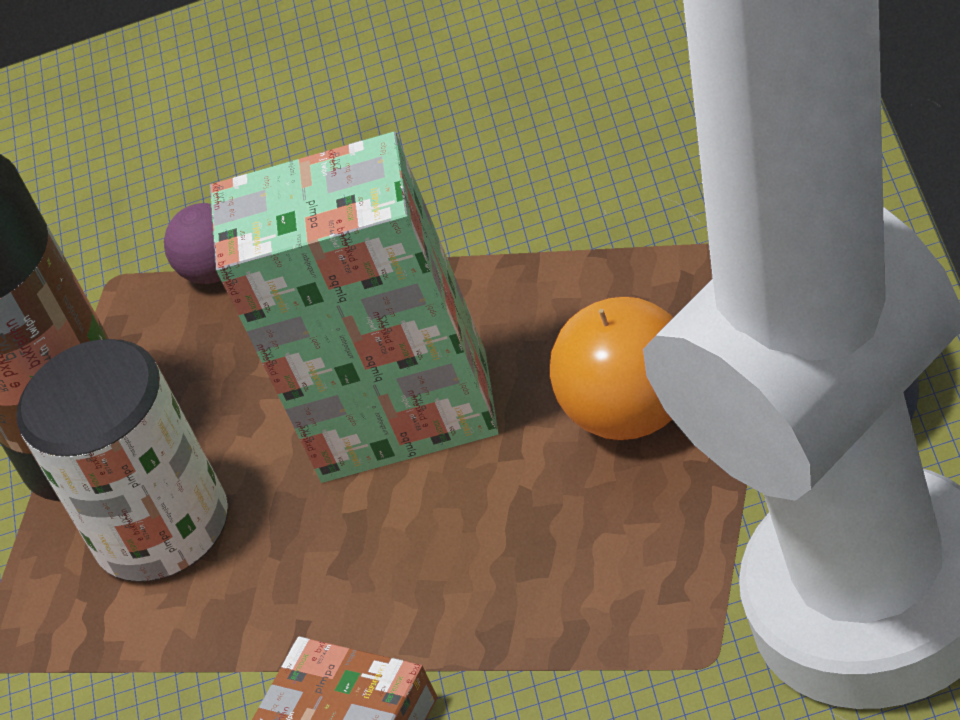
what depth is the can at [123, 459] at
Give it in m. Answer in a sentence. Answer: It's roughly 1.44m from the lens.
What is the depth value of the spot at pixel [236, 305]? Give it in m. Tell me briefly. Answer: 1.42m or so.
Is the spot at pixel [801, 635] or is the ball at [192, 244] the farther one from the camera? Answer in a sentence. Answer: The ball at [192, 244] is farther.
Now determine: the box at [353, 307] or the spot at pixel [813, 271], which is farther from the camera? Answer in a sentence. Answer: My answer is the box at [353, 307].
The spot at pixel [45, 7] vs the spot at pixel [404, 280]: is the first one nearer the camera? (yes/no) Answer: No.
